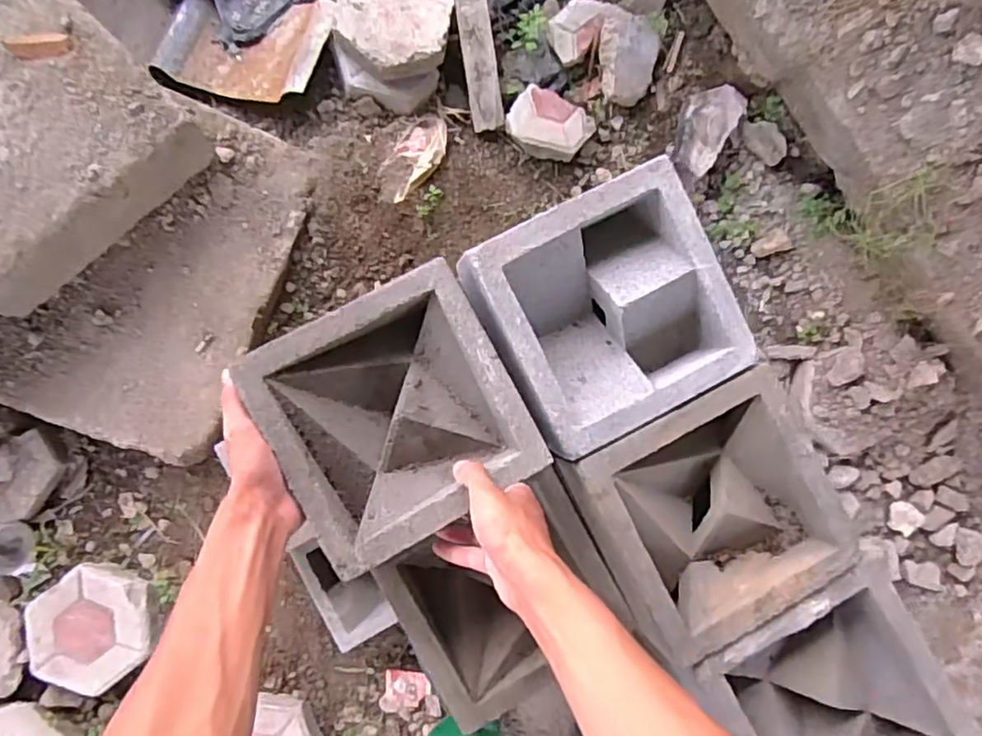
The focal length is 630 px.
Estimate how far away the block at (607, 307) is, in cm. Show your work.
Endpoints: (503, 364), (717, 258)
Actual size ~ 21.1 cm
Size in the image = sqrt((717 - 503)**2 + (364 - 258)**2) = 239 px
Distance from the camera = focal length * actual size / size in the image = 630 * 21.1 / 239 = 55.6 cm
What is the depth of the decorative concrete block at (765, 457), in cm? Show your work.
Endpoints: (666, 415), (771, 621)
Actual size ~ 21.5 cm
Size in the image = sqrt((771 - 666)**2 + (621 - 415)**2) = 231 px
Distance from the camera = focal length * actual size / size in the image = 630 * 21.5 / 231 = 58.6 cm
